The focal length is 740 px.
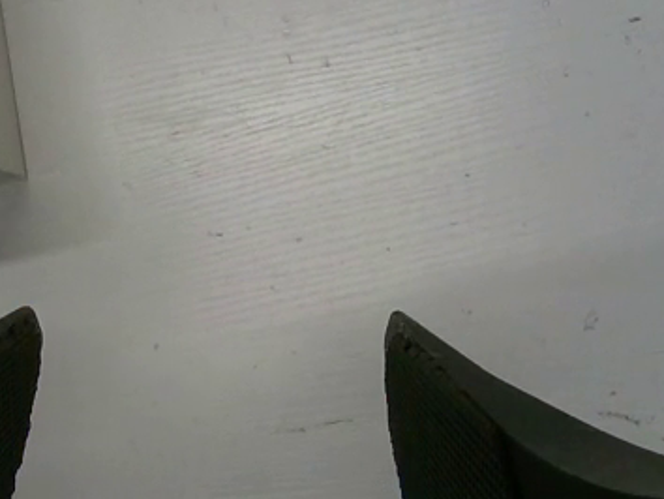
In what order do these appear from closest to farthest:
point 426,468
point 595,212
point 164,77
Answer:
point 426,468
point 595,212
point 164,77

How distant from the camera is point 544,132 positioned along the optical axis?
0.32 metres

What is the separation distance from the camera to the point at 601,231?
1.026 ft

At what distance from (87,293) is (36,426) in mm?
69

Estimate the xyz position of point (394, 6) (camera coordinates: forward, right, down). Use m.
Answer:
(0.330, 0.027, -0.108)

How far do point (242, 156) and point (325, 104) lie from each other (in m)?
0.04

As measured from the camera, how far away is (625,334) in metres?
0.31

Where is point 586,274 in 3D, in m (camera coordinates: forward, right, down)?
(0.312, 0.102, 0.010)

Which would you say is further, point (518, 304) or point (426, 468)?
point (518, 304)

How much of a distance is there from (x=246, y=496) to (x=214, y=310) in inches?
3.29

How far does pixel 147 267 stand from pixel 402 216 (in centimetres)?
11.9

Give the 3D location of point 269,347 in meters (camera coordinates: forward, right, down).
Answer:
(0.327, -0.028, 0.044)

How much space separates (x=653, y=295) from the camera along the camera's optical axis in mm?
309

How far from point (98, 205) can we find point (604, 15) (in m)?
0.24

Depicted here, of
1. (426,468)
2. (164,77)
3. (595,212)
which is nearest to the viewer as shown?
(426,468)

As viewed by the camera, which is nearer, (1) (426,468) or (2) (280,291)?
(1) (426,468)

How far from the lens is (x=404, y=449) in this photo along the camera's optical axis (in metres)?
0.13

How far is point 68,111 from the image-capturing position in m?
0.35

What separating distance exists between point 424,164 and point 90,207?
15.7 cm

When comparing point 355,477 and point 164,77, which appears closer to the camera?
point 355,477

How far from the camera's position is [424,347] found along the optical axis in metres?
0.12

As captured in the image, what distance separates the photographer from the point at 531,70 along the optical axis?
0.32 meters

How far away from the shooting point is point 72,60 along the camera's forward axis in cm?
34.9
